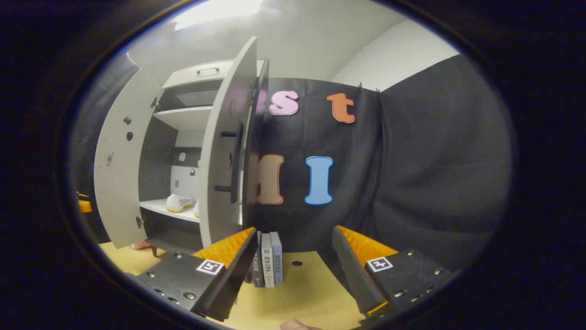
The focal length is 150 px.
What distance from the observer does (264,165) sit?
814 mm

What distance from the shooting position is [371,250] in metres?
0.085

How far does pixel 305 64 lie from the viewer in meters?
1.509

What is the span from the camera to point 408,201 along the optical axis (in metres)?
0.598

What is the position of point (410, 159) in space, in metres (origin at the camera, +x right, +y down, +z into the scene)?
(0.649, -0.055, 0.623)

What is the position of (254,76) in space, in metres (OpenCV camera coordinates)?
(-0.135, -0.358, 0.395)

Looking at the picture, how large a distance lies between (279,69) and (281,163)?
5.700ft

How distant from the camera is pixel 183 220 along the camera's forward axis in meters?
0.592

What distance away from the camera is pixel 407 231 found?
54.4 centimetres

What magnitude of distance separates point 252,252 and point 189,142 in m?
0.816

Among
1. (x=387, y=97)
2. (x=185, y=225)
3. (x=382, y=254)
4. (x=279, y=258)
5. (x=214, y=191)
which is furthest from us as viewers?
(x=387, y=97)

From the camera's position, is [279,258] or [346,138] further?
[346,138]

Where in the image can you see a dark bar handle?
(237, 162)

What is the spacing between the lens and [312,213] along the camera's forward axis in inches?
32.87

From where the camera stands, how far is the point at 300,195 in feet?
2.749

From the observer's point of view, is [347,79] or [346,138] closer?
[346,138]

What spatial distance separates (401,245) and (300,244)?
2.060 ft

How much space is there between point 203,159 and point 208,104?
722 millimetres
